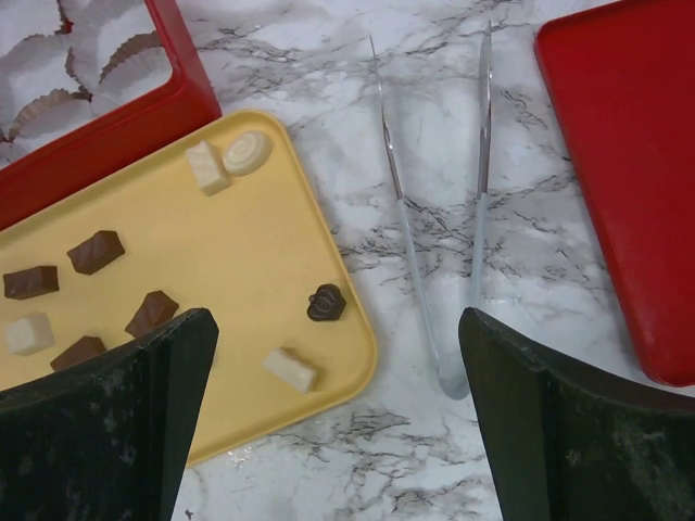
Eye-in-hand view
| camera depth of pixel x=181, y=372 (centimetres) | 12.2 |
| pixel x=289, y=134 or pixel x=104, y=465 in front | pixel x=104, y=465 |
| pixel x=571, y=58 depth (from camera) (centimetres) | 28.8 |
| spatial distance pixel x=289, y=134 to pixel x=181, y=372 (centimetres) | 23.5 |
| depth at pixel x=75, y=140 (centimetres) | 27.8 |
